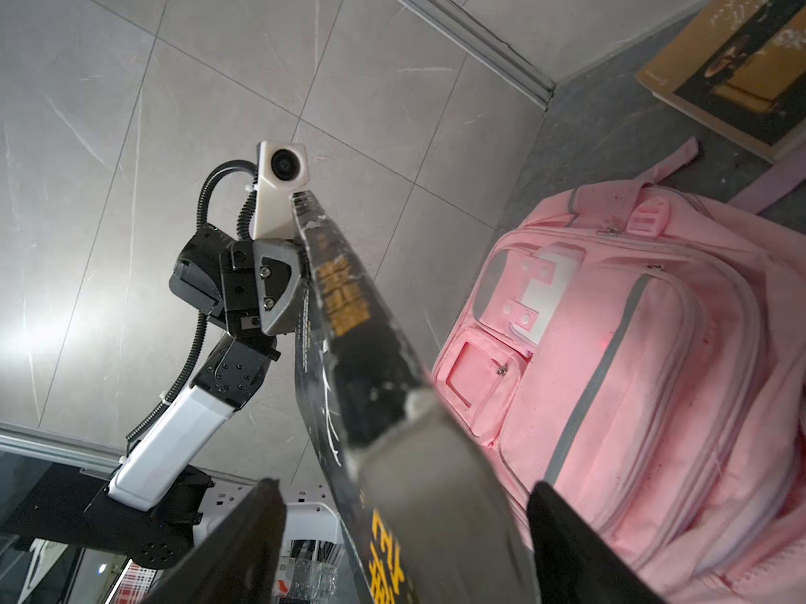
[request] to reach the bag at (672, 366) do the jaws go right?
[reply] yes
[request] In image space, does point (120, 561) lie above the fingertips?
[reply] no
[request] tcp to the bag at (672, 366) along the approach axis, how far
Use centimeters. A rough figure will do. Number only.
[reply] 13
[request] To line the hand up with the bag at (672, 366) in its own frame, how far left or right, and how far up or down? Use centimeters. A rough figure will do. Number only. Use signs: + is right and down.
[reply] (19, 6)
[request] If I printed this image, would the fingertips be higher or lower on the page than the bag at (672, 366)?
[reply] lower
